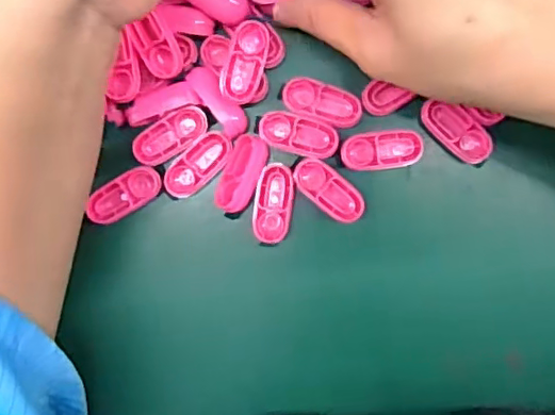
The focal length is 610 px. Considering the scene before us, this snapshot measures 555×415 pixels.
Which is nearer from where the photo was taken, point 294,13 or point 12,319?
point 12,319

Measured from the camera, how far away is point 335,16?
0.755ft

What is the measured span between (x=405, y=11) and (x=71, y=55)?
104 millimetres

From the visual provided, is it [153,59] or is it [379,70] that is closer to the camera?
[379,70]

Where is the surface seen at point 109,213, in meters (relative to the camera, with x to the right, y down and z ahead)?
(-0.074, 0.003, 0.267)

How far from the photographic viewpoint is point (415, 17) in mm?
194

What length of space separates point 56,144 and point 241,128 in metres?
0.090

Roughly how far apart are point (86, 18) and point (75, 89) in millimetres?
23

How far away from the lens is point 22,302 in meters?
0.212

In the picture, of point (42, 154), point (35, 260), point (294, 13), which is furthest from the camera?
point (294, 13)

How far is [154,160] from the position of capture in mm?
265

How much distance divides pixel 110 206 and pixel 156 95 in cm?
5.3

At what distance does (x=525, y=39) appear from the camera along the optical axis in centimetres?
19.2

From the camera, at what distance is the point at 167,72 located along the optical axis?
254 millimetres

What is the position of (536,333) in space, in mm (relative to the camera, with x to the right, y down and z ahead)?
(136, 66, 322)

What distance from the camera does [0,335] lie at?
194 millimetres

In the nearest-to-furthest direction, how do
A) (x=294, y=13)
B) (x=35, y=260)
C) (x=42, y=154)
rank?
(x=42, y=154) → (x=35, y=260) → (x=294, y=13)

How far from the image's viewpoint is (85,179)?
0.215m

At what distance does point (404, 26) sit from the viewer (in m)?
0.199

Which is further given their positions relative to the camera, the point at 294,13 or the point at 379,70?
the point at 294,13

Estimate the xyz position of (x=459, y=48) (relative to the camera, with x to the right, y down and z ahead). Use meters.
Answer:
(0.059, -0.051, 0.196)

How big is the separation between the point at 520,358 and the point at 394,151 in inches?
5.69

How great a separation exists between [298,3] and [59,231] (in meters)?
0.127
